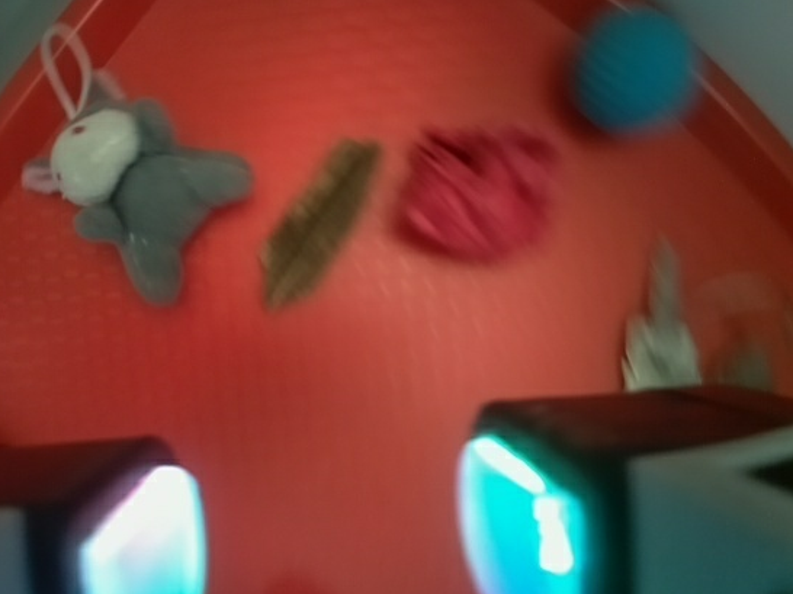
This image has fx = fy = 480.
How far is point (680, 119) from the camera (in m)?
0.171
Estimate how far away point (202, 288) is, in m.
0.178
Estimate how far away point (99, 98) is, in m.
0.175
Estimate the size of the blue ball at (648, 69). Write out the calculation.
Physical size ≈ 4.0 cm
Edges: (575, 69), (694, 69)
Apparent size = 694 - 575 = 119 px
